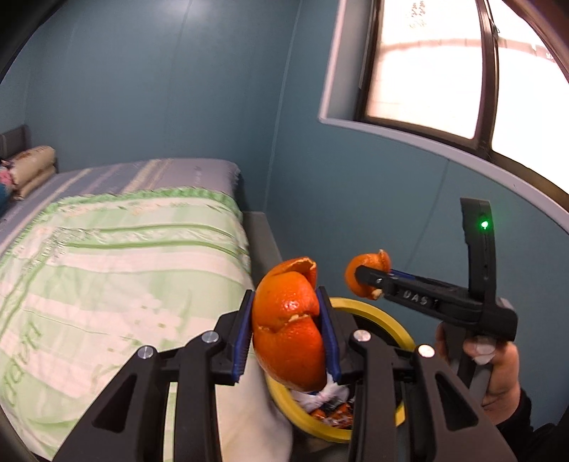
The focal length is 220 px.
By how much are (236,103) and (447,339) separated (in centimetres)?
173.2

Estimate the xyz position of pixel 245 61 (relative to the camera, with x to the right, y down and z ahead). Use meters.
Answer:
(-0.295, -1.328, 1.192)

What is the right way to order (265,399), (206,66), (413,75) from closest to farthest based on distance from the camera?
1. (265,399)
2. (413,75)
3. (206,66)

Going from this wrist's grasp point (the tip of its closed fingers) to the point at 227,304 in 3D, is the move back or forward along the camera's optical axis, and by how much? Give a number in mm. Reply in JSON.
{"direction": "forward", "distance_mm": 264}

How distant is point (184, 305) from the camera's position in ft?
1.169

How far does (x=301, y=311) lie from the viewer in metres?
0.096

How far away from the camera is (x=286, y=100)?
4.338ft

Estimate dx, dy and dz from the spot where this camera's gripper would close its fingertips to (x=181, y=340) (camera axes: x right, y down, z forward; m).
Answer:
(-0.164, 0.124, 0.165)

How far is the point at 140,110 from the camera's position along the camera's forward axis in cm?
117.0

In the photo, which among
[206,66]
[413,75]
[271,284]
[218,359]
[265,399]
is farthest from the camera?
[206,66]

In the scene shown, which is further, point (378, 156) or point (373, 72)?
point (373, 72)

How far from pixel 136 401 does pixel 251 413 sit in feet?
0.910

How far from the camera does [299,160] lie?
1103 mm

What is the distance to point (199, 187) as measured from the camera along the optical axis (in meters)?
0.954

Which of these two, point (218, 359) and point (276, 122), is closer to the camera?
point (218, 359)

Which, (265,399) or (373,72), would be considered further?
(373,72)

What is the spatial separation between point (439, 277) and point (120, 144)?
6.673 ft

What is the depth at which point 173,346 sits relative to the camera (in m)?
0.284

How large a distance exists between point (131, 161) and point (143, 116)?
0.384 metres

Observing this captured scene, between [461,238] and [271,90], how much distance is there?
161.4 cm

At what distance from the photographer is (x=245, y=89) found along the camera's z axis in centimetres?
132.4

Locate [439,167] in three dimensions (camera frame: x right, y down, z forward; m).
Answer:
(0.303, -0.146, 0.336)

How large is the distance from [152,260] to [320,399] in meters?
0.484

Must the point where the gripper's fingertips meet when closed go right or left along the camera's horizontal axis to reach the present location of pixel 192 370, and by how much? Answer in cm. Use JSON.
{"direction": "left", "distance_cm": 3.0}

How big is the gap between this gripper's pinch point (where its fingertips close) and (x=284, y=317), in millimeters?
37

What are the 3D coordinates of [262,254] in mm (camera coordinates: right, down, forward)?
(-145, 86, 1408)

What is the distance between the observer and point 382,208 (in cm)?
51.8
